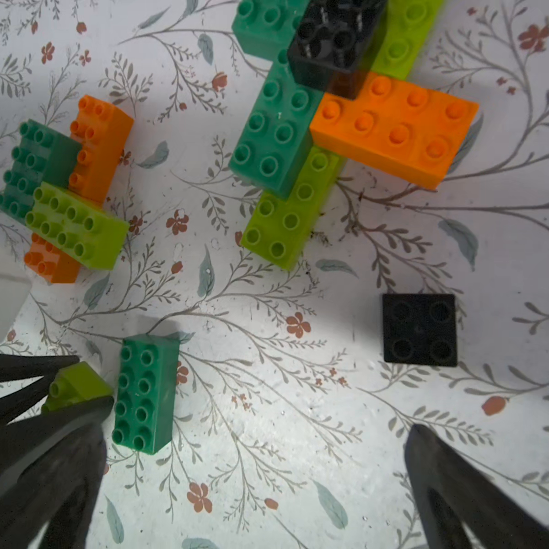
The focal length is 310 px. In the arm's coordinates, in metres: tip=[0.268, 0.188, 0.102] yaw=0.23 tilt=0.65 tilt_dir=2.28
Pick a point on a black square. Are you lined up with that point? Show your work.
Black square: pixel (419, 330)
Where the gripper would land if it went straight down: (309, 377)
Gap right in the image ≈ 0.056 m
Gap up in the image ≈ 0.029 m
Image right, in the arm's axes = (cos(yaw), sin(yaw)) = (cos(0.23), sin(0.23)) = (0.974, 0.228)
Image up, in the arm's axes = (-sin(yaw), cos(yaw)) = (-0.228, 0.974)
Move = gap right × image right + gap up × image up = 0.056 × (0.974, 0.228) + 0.029 × (-0.228, 0.974) = (0.048, 0.041) m
Goal = tip + move = (0.268, 0.188) + (0.048, 0.041) = (0.316, 0.229) m
Length of the move = √(0.048² + 0.041²) = 0.063 m
Lined up (within 0.02 m)? 0.063 ≥ 0.02, so no
